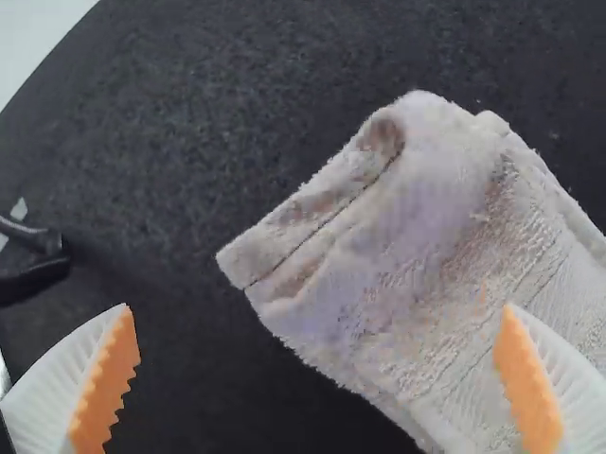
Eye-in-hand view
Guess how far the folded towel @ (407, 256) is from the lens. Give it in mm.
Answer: Roughly 168 millimeters.
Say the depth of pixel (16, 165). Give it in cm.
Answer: Roughly 31.2 centimeters.
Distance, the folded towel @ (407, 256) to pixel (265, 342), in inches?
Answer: Roughly 3.2 inches.
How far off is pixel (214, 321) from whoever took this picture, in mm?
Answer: Roughly 229 millimeters.
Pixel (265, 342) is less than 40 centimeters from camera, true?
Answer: Yep.
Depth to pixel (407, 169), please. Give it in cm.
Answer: Roughly 16.3 centimeters.
